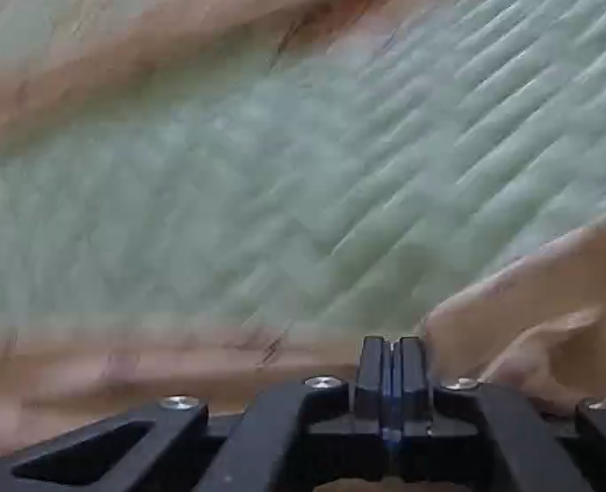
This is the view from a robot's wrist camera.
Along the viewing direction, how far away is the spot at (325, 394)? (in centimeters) about 9.8 centimeters
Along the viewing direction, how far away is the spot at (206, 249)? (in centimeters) about 23.7 centimeters
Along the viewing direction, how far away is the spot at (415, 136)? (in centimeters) about 22.7 centimeters
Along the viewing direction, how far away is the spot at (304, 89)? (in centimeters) about 28.9 centimeters
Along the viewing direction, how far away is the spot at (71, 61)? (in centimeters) about 45.3 centimeters
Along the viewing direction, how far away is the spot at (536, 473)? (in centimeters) about 6.8 centimeters
